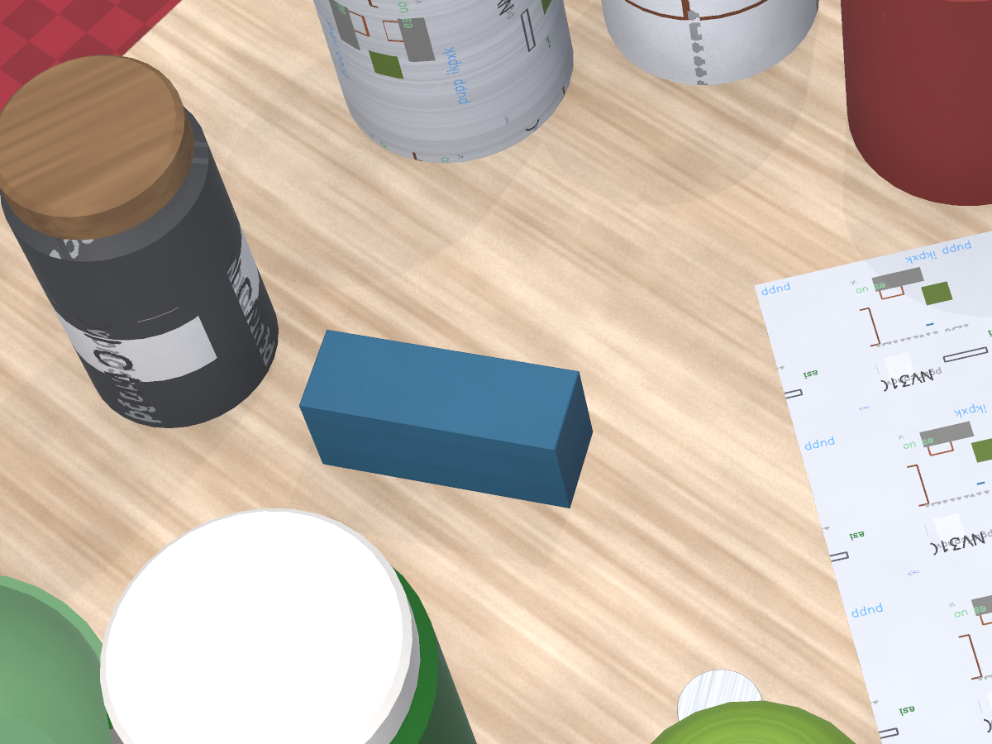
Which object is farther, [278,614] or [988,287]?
[988,287]

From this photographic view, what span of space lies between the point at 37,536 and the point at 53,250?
0.356 feet

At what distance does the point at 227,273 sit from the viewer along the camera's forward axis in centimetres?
76.7

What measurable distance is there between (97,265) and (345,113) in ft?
0.523

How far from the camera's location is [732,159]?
0.836 meters

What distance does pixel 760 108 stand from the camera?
33.24 inches

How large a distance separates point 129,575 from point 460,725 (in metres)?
0.152

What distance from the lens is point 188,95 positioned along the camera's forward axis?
882mm

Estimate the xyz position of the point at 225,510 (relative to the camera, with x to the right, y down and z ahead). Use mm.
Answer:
(-81, 42, 795)

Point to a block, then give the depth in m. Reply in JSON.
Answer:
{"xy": [448, 417], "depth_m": 0.759}

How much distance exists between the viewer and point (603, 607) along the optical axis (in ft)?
2.491

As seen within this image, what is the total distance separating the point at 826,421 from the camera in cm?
78.0

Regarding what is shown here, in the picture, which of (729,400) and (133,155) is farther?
(729,400)

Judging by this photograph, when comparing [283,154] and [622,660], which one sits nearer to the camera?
[622,660]

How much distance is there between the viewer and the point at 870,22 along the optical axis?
2.502 feet

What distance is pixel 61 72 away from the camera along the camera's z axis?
29.17 inches

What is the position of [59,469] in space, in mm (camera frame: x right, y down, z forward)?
(-134, 30, 812)

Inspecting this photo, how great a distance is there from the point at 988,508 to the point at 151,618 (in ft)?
0.827
